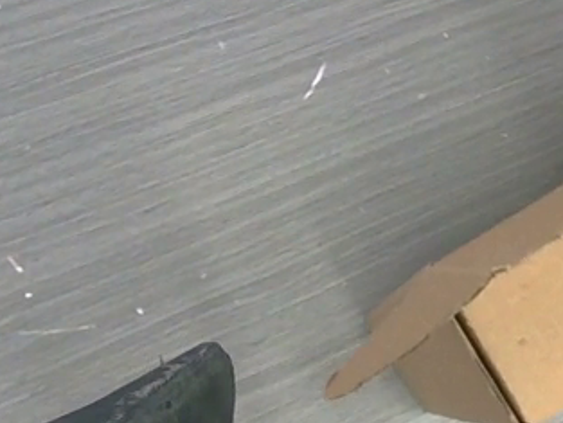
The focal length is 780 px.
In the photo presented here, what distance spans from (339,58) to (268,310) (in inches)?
5.98

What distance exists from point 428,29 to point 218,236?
0.571 ft

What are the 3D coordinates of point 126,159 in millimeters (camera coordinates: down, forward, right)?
(-27, 451, -80)

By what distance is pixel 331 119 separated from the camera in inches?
17.83

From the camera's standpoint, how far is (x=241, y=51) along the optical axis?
465 mm

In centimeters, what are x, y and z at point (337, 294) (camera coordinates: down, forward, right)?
(4.5, 42.7, 3.1)

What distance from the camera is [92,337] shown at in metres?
0.43

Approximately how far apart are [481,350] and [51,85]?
0.31m

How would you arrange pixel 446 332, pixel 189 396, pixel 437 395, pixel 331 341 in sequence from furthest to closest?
pixel 331 341, pixel 437 395, pixel 446 332, pixel 189 396

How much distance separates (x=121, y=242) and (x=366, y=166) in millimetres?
137

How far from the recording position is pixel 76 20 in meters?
0.47

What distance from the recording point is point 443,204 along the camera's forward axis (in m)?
0.44

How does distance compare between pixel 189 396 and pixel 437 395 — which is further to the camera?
pixel 437 395

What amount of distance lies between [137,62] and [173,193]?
0.08 m

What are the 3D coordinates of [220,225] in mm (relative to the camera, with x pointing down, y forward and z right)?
(8, 439, -31)

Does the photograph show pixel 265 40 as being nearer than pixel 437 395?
No

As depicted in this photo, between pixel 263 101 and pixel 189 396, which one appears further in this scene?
pixel 263 101

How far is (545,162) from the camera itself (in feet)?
1.45

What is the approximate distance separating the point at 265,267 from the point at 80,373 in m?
0.11

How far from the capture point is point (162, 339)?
16.74 inches

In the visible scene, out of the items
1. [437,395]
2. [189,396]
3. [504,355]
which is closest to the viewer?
[189,396]

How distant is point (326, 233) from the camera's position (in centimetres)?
43.6

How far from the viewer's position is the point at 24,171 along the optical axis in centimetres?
45.1
